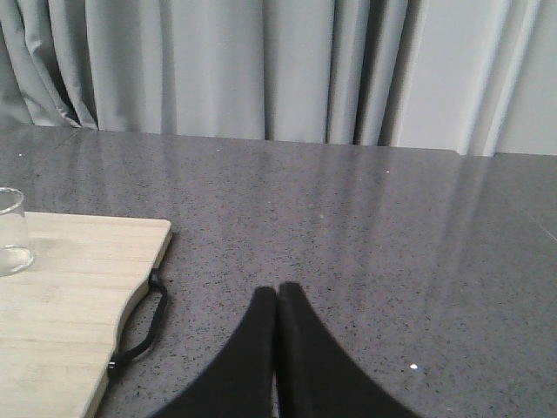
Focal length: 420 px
<question>What's the z-distance of the point at 365,32 from the camera?</question>
<answer>70.2 centimetres</answer>
<question>I'd like to know how much farther the point at 327,147 is than the point at 383,401 from where the camera is.</question>
<answer>69.5 centimetres</answer>
<question>How much is the distance from the point at 266,32 to the point at 383,401?</question>
<answer>71.1 centimetres</answer>
<question>Are the camera and the point at 461,159 separated by more than 200 centimetres? (Y/N)</question>
<answer>N</answer>
<question>Is the camera more than 80 centimetres away from the point at 63,185? (Y/N)</question>
<answer>N</answer>
